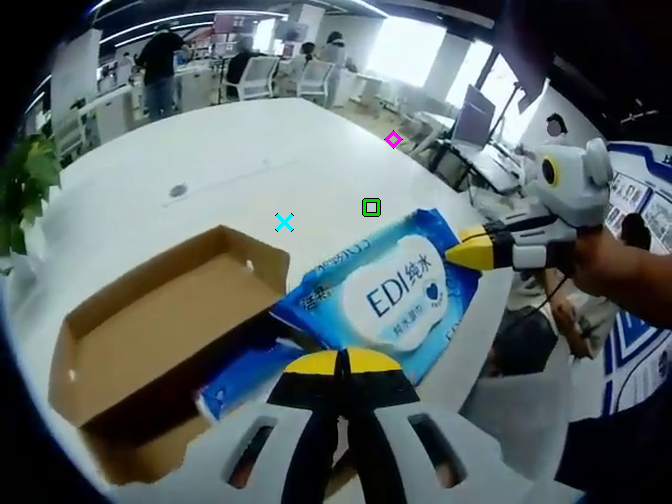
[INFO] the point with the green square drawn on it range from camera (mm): 451
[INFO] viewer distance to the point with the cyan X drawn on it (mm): 361
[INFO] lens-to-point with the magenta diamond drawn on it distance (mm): 3078
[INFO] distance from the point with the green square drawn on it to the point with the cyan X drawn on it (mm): 186
